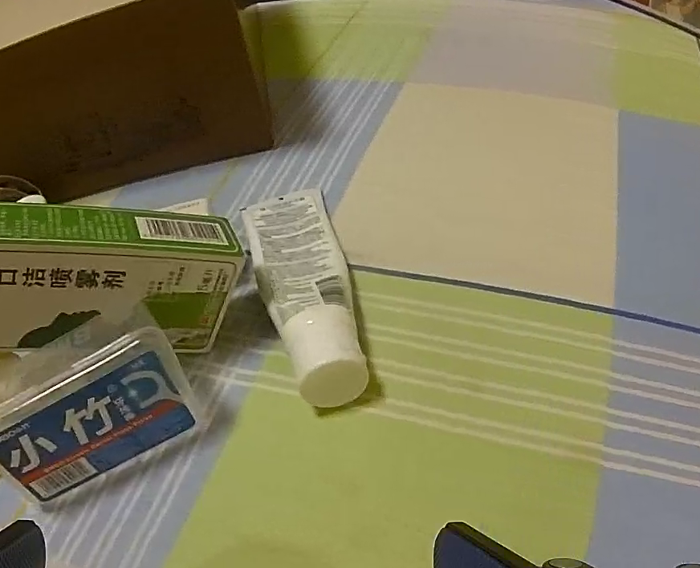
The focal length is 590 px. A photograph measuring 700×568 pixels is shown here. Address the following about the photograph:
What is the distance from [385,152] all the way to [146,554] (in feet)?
0.765

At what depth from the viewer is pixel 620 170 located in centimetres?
29.6

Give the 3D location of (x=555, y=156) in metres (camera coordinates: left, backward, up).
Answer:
(-0.111, -0.307, 0.071)

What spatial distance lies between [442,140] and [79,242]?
20.8 cm

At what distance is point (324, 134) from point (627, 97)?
193mm

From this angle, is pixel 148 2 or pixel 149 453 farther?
pixel 148 2

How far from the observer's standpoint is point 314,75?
1.286ft

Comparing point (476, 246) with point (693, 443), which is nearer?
point (693, 443)

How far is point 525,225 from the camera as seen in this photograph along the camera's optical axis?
0.902 feet

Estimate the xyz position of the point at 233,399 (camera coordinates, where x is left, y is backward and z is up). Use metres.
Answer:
(0.045, -0.227, -0.044)

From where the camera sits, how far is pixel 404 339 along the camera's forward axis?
0.238m

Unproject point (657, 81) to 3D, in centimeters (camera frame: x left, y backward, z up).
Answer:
(-21.0, -35.3, 14.2)

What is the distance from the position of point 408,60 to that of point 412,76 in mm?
24

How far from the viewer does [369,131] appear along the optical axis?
0.340 meters

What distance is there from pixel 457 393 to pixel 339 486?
2.21 inches

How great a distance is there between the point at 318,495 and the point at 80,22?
0.245 metres

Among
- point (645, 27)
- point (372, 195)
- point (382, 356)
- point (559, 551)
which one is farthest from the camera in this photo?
point (645, 27)

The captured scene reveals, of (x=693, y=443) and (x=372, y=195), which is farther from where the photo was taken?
(x=372, y=195)

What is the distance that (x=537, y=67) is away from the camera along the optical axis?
370mm

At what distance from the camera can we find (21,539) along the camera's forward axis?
9.4 centimetres

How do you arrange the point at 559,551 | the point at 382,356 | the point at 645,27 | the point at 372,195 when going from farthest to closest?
the point at 645,27 → the point at 372,195 → the point at 382,356 → the point at 559,551

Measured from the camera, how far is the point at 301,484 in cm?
19.9

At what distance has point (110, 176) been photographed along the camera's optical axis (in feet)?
1.091
